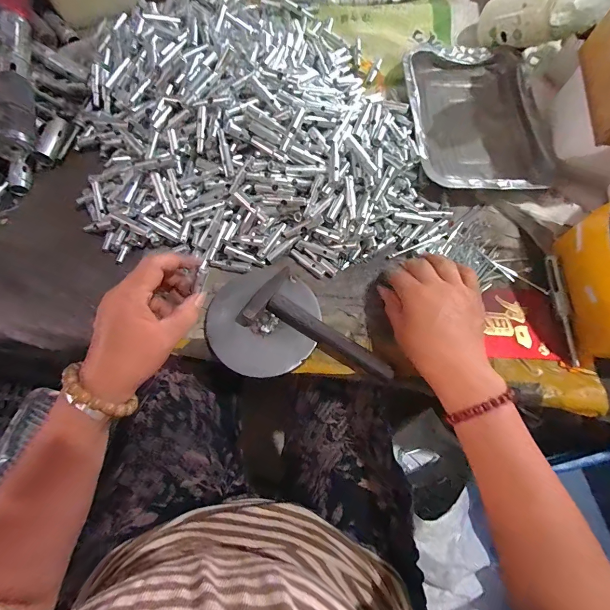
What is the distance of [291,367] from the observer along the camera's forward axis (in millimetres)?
380

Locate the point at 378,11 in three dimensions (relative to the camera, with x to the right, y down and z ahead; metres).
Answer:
(0.124, -0.492, 0.588)

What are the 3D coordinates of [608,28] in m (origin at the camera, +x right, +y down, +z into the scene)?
(0.333, -0.303, 0.380)

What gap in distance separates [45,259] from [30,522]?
308mm

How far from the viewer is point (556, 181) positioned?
1.560 feet

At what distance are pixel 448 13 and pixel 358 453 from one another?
2.331 feet

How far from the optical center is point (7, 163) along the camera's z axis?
45.4 cm

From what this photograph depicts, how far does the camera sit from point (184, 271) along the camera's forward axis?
362 millimetres

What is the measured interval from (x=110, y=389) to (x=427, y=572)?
0.663 meters

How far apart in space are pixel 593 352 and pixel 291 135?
1.381 feet

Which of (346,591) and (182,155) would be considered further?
(182,155)

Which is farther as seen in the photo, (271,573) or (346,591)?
(346,591)

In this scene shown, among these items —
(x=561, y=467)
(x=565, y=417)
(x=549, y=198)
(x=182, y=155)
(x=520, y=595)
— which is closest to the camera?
(x=520, y=595)

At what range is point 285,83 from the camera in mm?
420

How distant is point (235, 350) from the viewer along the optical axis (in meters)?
0.382

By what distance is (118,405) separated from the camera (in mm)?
309

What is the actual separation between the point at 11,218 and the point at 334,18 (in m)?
0.569

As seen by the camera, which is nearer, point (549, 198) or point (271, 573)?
point (271, 573)

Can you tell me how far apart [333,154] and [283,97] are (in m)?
0.088

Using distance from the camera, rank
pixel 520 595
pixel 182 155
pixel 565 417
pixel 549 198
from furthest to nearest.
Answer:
pixel 565 417 → pixel 549 198 → pixel 182 155 → pixel 520 595

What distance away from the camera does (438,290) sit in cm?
34.6

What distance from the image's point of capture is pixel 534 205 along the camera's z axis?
478mm

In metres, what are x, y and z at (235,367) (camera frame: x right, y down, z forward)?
(-0.074, 0.067, 0.374)
